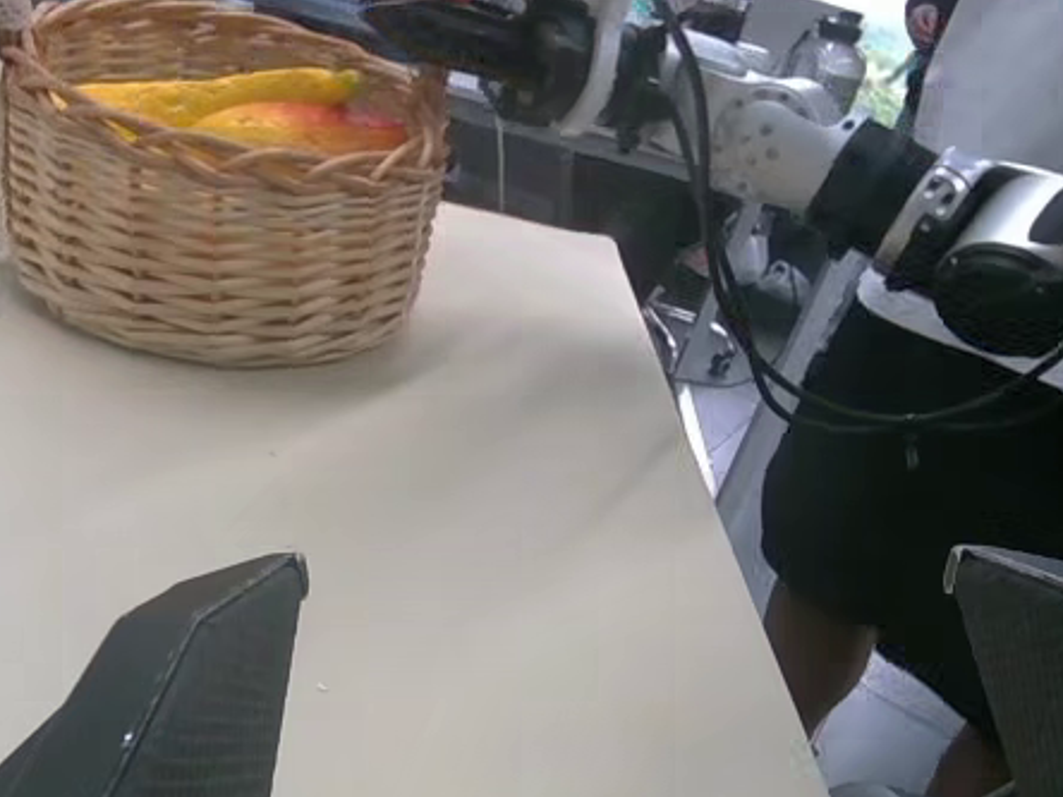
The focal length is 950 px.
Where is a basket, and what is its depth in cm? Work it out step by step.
Pixel: (178, 245)
Edges: (3, 159), (434, 209)
Span in the image = sqrt((434 - 3)^2 + (209 - 159)^2) = 434 px
True span ≈ 16.5 cm
Distance from the camera = focal length * true span / span in the image = 950 * 16.5 / 434 = 36.1 cm
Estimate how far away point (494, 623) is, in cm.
29.8
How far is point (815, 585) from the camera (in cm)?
79.2
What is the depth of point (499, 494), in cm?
35.8
